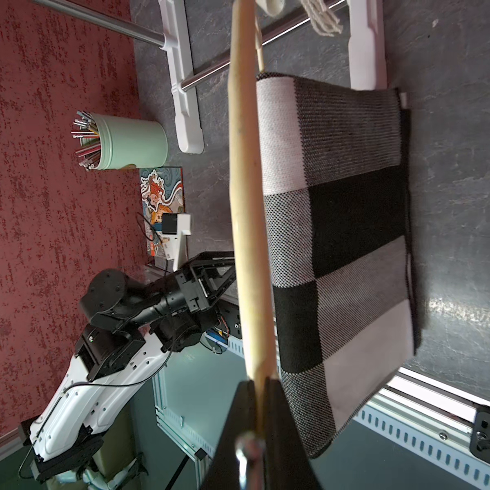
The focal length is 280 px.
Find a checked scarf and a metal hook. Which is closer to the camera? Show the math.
Checked scarf: at (335, 212), depth ≈ 25.4 cm
Metal hook: at (247, 445), depth ≈ 6.9 cm
Compare the depths: 6.9 < 25.4
Closer to the camera: metal hook
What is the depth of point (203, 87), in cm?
56.5
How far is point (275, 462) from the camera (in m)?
0.06
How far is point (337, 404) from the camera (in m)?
0.27
